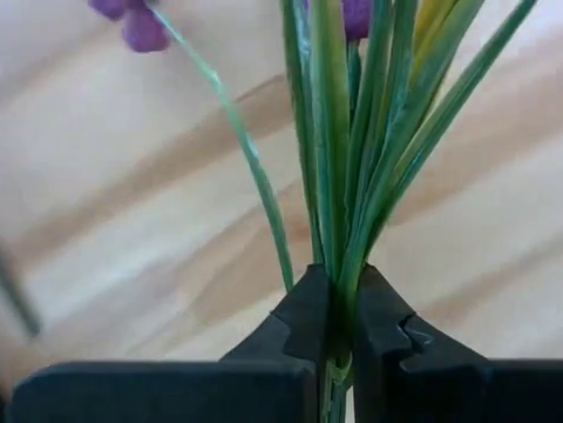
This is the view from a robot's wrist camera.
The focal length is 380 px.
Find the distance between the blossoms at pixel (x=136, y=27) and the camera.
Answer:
~16.4 cm
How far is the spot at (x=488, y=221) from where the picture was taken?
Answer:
~18.0 cm
